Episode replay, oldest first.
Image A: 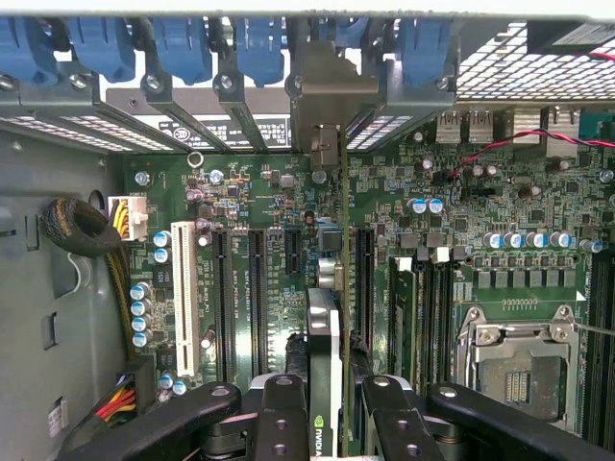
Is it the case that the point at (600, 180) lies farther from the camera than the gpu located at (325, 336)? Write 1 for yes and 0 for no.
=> 1
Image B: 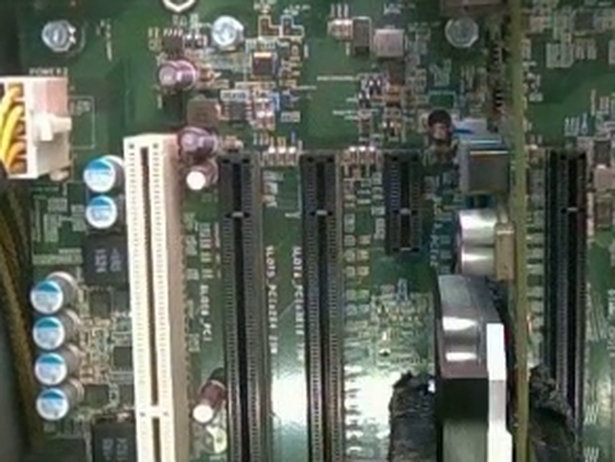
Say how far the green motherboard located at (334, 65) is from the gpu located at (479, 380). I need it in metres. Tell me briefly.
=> Close to 0.101 m.
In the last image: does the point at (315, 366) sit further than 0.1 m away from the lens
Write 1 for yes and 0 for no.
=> 1
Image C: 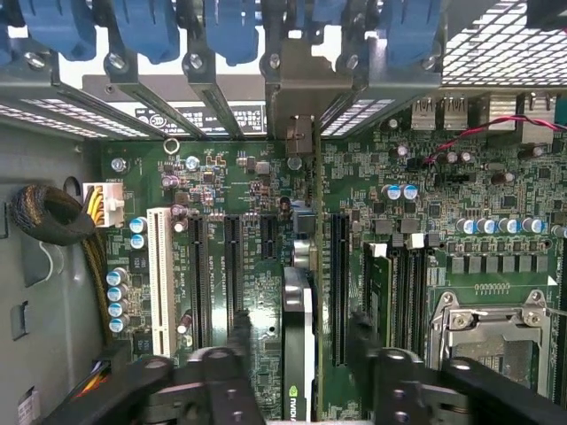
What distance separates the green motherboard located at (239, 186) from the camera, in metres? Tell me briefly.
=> About 0.201 m from the camera.
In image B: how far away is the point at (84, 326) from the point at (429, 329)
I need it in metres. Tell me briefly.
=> 0.087 m or so.
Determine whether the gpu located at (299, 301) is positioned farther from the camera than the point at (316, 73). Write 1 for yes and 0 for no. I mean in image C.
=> 1
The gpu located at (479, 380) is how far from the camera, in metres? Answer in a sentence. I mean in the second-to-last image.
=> The camera is 0.132 m from the gpu located at (479, 380).
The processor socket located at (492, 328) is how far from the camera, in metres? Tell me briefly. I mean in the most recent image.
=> Approximately 0.209 m.
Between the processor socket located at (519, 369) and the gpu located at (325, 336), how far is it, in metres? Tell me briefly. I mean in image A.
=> About 0.161 m.
